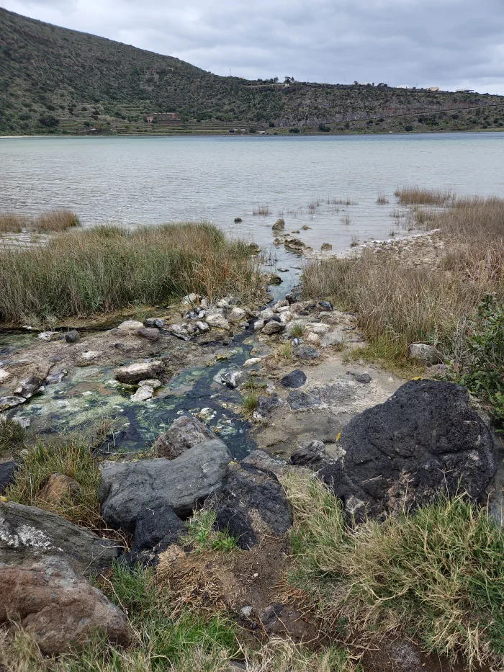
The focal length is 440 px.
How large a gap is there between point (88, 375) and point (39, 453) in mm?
2313

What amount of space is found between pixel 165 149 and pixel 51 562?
70.9 metres

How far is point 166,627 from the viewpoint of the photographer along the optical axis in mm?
2512

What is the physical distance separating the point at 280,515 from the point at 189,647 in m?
1.17

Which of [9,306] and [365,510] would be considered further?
[9,306]

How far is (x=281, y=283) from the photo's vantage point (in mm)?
10953

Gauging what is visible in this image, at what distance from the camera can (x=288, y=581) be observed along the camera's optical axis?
9.11 feet

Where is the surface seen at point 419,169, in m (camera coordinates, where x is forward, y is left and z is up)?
(35.94, -13.70, 13.61)

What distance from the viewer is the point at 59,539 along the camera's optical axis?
288cm

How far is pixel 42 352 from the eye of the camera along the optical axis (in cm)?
705

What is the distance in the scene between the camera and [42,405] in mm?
5742

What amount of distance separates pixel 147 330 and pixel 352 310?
383cm

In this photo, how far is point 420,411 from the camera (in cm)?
321

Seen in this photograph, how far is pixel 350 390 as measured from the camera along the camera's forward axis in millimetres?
5723

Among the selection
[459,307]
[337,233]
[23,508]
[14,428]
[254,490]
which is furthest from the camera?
[337,233]

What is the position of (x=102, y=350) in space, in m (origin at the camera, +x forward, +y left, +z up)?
(7.11, 2.42, -0.23)

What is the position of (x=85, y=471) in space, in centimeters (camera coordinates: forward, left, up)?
(398, 151, -123)

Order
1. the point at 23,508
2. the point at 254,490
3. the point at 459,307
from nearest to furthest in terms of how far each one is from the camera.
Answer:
1. the point at 23,508
2. the point at 254,490
3. the point at 459,307

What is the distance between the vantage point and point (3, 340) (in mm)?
7750

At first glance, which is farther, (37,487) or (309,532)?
(37,487)

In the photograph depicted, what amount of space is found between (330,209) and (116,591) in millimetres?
20515

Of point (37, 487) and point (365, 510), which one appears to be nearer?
point (365, 510)

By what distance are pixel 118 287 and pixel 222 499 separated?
6.58 m
